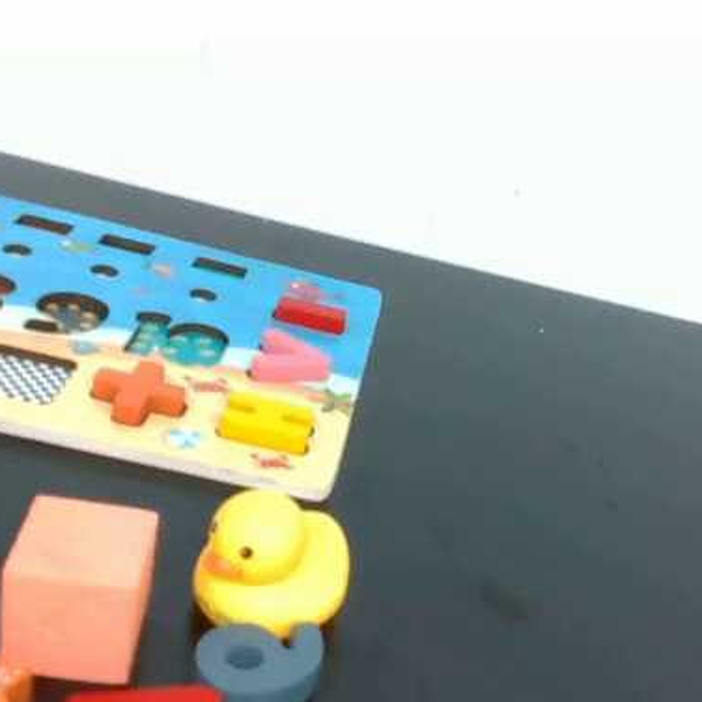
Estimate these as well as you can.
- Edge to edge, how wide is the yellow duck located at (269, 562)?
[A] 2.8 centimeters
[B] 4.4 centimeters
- [B]
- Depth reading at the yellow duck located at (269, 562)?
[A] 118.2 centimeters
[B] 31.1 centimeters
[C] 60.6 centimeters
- [B]
